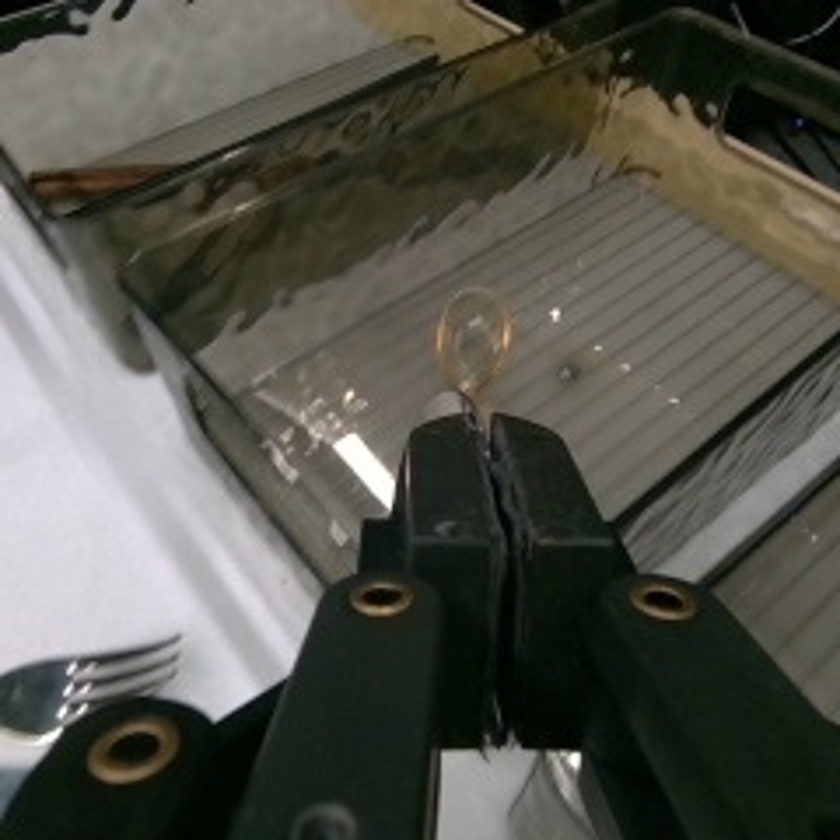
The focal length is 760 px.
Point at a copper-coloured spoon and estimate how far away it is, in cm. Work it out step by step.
Location: (474, 330)
Edge pixels: (440, 326), (506, 358)
Apparent span = sqrt((506 - 440)^2 + (358 - 326)^2) = 73 px
Real span ≈ 3.1 cm
Depth = focal length * real span / apparent span = 760 * 3.1 / 73 = 32.3 cm
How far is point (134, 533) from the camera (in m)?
0.26
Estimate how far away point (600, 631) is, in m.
0.07
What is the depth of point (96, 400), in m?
0.29
